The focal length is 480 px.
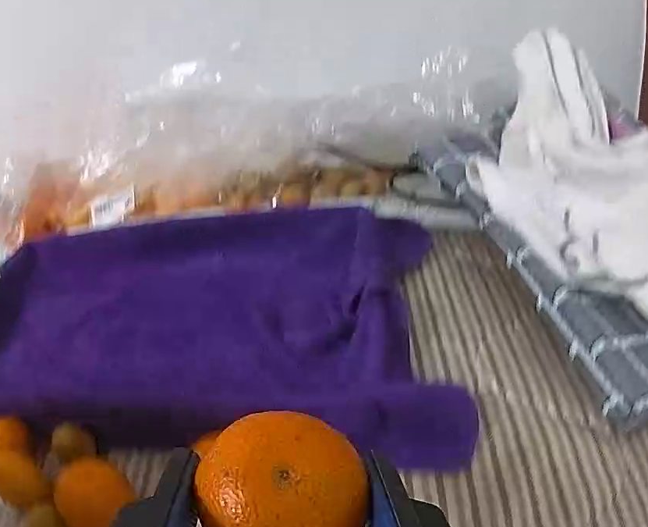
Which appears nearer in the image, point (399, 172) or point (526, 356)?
point (526, 356)

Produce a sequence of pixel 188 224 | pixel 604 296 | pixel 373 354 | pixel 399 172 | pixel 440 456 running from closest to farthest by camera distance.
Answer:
pixel 440 456
pixel 373 354
pixel 604 296
pixel 188 224
pixel 399 172

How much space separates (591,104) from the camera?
304 millimetres

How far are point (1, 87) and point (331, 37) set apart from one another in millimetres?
396

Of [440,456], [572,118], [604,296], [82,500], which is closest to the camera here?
[82,500]

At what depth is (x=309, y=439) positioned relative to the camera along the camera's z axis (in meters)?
0.10

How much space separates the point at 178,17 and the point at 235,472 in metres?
0.49

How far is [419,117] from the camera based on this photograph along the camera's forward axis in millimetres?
405

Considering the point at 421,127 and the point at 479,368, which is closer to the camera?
the point at 479,368

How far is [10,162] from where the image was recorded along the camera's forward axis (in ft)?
1.57

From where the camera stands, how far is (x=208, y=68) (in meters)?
0.44

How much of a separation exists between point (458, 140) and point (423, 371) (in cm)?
24.0

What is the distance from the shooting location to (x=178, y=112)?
1.522 ft

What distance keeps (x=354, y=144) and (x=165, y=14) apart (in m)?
0.24

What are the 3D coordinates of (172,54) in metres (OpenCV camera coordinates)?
(-0.156, -0.232, 0.470)

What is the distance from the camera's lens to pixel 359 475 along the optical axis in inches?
3.88

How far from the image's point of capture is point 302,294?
13.65 inches

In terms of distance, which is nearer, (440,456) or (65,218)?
(440,456)

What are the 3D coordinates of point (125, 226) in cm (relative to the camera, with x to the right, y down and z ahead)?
(-17.9, -3.7, 41.1)

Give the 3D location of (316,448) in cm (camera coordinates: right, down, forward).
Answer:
(-0.1, 4.0, 9.9)

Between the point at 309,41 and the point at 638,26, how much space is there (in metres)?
0.40

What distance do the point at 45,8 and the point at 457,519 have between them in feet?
1.97

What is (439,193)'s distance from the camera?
42.2 cm
